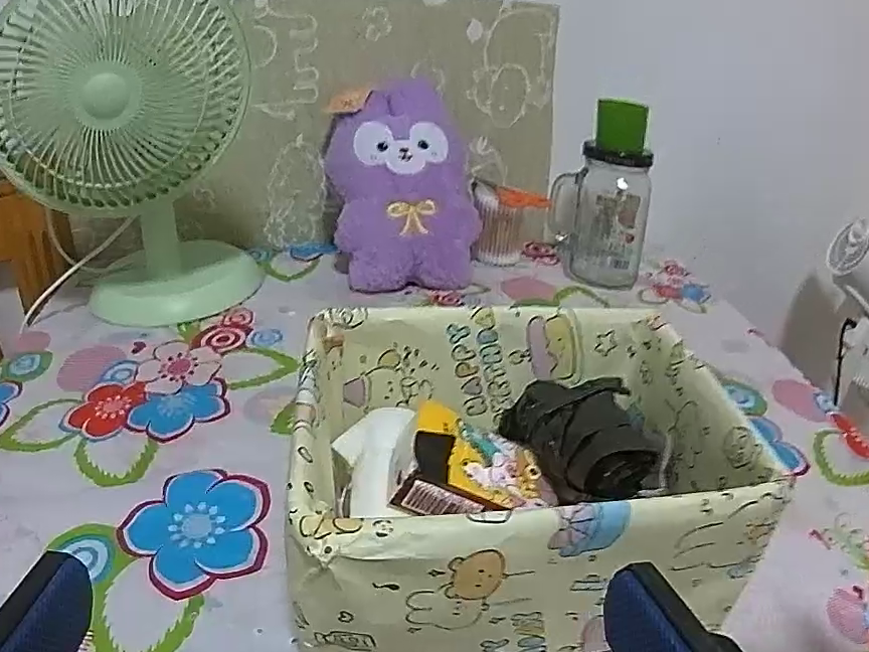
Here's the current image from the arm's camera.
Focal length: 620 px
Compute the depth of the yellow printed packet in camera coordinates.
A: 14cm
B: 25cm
B

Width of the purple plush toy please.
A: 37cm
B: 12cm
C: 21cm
B

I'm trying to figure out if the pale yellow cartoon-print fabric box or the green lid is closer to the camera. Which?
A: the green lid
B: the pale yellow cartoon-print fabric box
B

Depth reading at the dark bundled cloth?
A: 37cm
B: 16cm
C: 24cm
C

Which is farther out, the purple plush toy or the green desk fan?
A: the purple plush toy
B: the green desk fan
A

